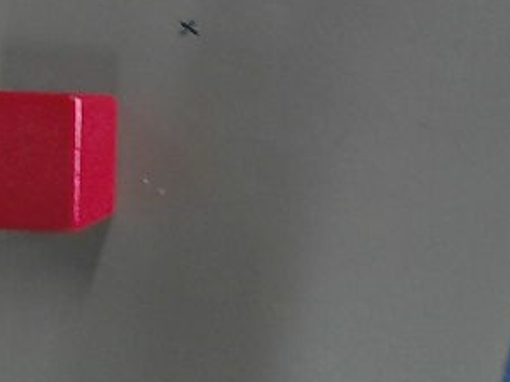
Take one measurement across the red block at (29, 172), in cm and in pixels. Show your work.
Actual size ≈ 4.9 cm
Opposite edges: (29, 92), (29, 229)
Size in pixels = 229 - 92 = 137 px
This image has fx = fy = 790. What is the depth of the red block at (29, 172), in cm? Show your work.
Depth = focal length * actual size / size in pixels = 790 * 4.9 / 137 = 28.3 cm
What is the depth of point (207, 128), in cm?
32.9
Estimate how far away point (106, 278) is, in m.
0.333
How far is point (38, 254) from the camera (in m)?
0.334
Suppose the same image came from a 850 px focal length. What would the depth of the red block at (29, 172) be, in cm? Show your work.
Depth = focal length * actual size / size in pixels = 850 * 4.9 / 137 = 30.4 cm
